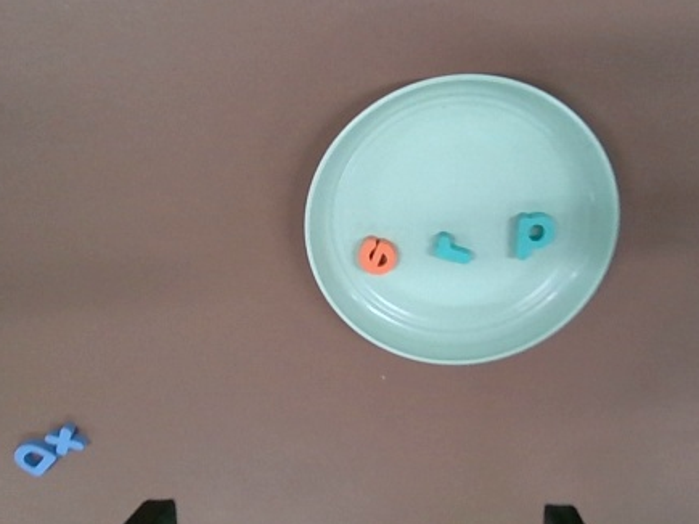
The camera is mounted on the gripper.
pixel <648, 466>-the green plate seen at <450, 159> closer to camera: green plate seen at <450, 159>
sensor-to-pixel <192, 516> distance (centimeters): 56.0
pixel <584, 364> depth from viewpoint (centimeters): 45.9
